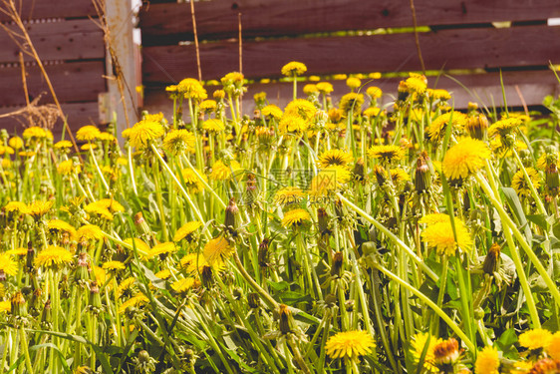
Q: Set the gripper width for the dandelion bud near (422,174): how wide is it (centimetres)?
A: 1.3
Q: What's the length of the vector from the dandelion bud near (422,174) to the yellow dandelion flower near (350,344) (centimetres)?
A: 15.0
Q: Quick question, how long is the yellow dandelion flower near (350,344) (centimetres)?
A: 3.7
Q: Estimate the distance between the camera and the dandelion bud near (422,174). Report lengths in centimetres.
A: 65.4
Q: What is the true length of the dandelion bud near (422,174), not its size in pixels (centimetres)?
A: 3.4
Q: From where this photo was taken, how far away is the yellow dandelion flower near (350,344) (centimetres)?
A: 60.4
